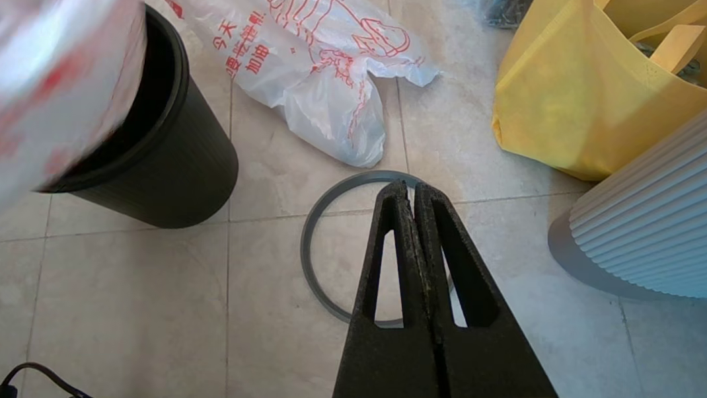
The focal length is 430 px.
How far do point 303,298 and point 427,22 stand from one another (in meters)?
0.556

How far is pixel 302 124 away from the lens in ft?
2.318

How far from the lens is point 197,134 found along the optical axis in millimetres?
555

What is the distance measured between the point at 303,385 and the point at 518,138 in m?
0.510

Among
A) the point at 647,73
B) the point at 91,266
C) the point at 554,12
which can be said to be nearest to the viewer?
the point at 647,73

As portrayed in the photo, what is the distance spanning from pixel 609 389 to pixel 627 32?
51.7 cm

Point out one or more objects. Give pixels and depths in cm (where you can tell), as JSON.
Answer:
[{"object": "small round black plastic bin", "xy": [173, 172], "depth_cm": 54.1}, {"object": "thin dark grey hoop", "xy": [306, 250]}]

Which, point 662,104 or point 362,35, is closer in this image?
point 662,104

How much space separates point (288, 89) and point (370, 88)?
0.132 metres

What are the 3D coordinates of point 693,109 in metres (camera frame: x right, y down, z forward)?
(0.345, -0.091, 0.413)

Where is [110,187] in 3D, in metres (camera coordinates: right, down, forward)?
(-0.266, -0.012, 0.483)

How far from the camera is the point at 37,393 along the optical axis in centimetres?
65.2

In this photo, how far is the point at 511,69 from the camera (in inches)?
25.97

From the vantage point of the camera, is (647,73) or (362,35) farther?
(362,35)

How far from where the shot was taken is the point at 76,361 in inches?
26.07

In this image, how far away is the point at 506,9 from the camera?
76.1 centimetres

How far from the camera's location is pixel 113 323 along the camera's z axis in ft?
2.221

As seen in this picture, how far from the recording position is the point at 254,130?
765 millimetres
